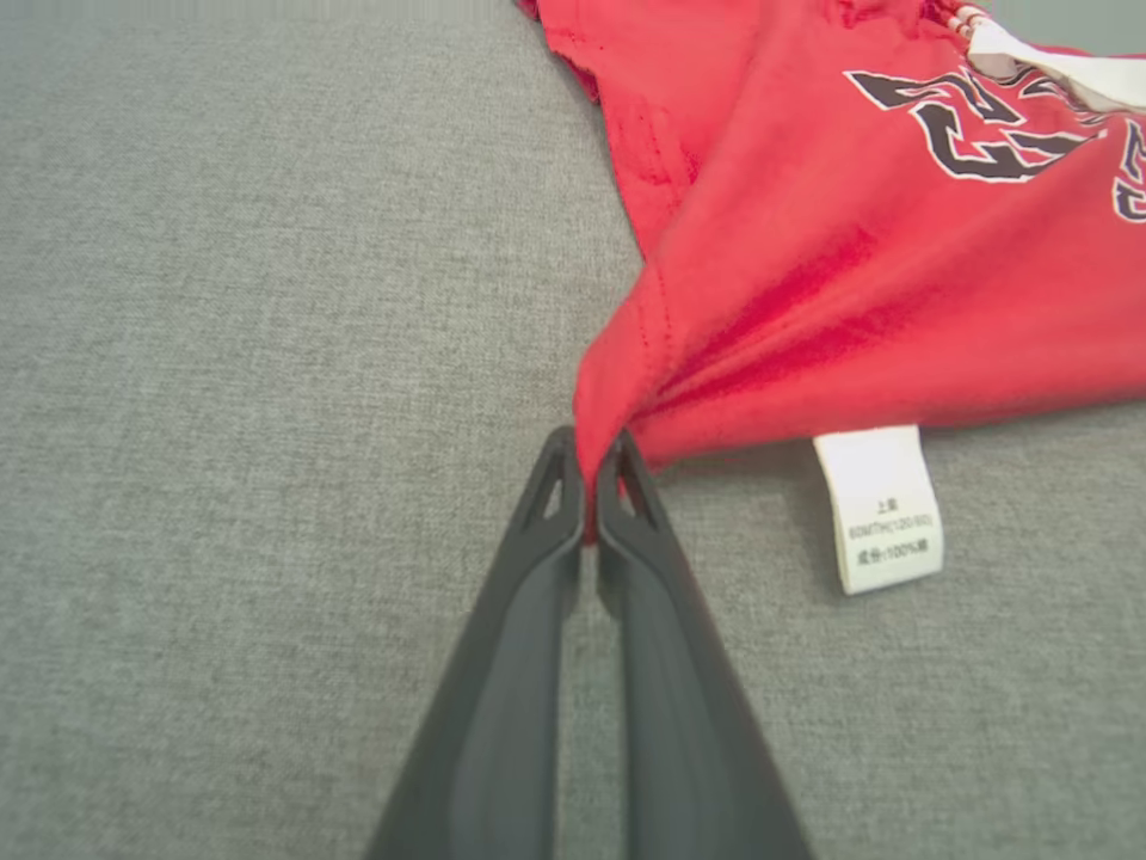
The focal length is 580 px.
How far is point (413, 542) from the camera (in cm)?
11.8
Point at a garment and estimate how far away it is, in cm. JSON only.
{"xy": [950, 249], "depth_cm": 17.2}
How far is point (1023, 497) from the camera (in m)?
0.14
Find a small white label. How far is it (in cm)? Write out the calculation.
Location: (887, 521)
Endpoints: (867, 430), (897, 582)
Apparent size = sqrt((897 - 867)**2 + (582 - 430)**2) = 155 px
Physical size ~ 3.3 cm
Distance = focal length * physical size / apparent size = 580 * 3.3 / 155 = 12.3 cm
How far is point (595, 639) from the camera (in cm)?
11.2
